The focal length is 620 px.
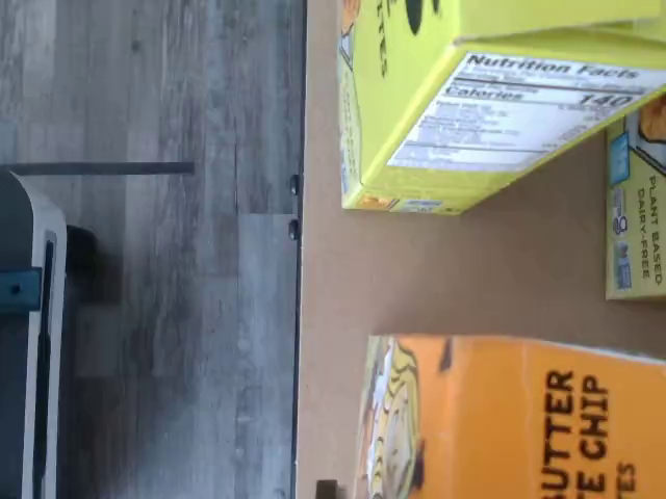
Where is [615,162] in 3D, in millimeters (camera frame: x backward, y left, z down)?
(-254, -110, -39)

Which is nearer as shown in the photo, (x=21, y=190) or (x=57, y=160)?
(x=21, y=190)

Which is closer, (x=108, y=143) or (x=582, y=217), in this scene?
(x=582, y=217)

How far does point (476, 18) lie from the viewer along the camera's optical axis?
0.351 feet

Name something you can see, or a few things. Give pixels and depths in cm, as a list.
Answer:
- orange box (520,416): 10.0 cm

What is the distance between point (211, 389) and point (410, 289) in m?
0.74

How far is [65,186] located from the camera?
96.6 cm

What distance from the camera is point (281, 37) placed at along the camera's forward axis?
1006 millimetres

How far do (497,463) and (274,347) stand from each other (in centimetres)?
86.2

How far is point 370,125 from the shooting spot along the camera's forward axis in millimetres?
185

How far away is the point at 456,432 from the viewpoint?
10.1cm

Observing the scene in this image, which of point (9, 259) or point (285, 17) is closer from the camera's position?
point (9, 259)

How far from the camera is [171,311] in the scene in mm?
948

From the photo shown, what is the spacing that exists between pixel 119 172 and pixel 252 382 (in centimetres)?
38.2

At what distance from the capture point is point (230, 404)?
93.3cm

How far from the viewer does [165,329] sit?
0.94 metres

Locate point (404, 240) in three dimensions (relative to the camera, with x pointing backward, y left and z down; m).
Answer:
(-0.255, -0.025, -0.008)

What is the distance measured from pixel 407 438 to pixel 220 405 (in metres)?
0.84
